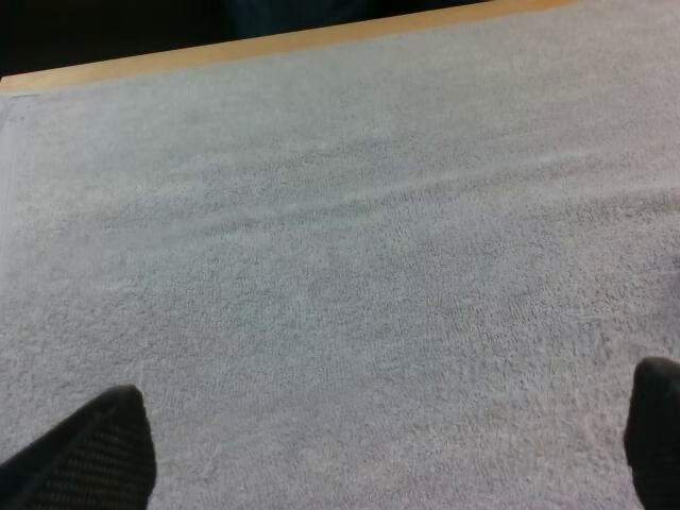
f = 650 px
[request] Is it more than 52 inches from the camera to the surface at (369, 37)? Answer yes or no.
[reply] No.
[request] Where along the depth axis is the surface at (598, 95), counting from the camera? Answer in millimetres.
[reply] I'd estimate 559 millimetres.
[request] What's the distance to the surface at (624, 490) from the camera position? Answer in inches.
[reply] It's 12.1 inches away.
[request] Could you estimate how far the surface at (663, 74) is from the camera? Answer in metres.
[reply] About 0.572 metres.
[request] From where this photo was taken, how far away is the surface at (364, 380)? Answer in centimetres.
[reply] The camera is 36.4 centimetres from the surface at (364, 380).
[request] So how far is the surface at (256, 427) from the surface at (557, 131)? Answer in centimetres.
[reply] approx 33.9 centimetres
